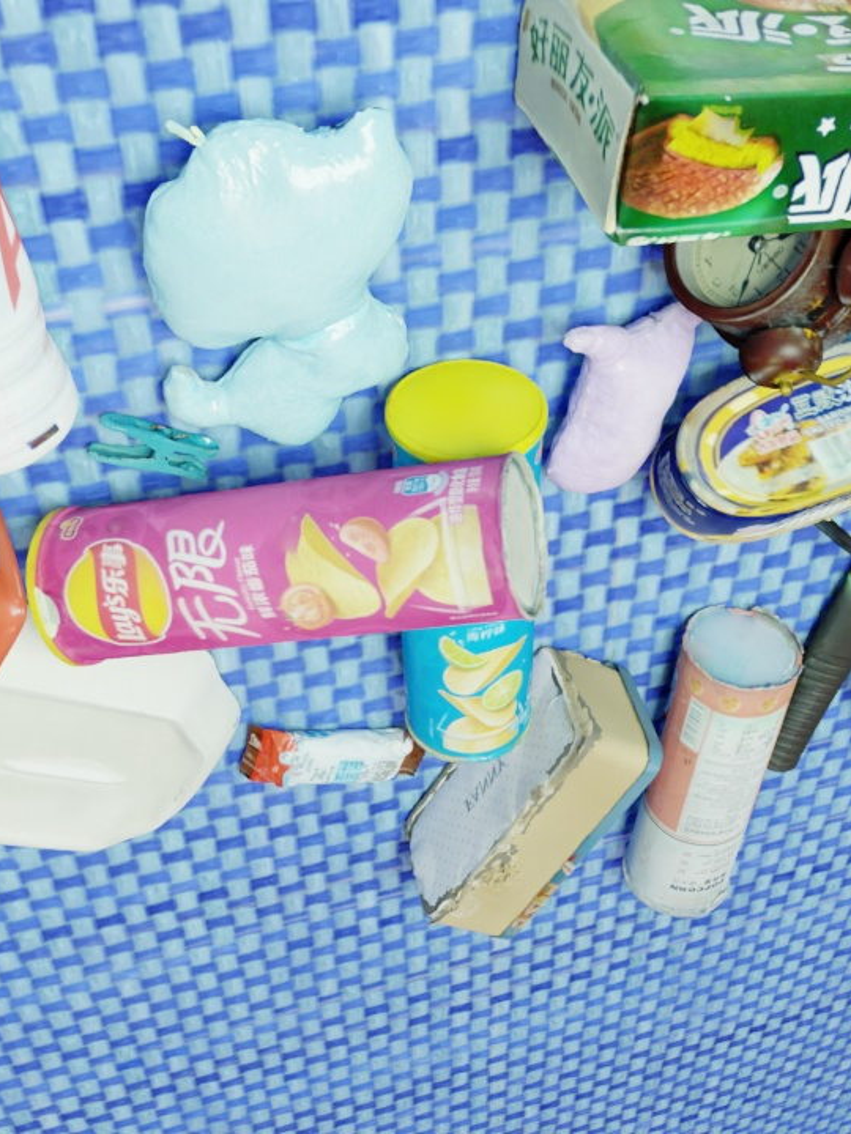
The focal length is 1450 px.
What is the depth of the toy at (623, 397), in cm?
67.4
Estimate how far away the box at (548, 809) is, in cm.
82.3
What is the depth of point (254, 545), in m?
0.574
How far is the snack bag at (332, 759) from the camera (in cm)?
80.1
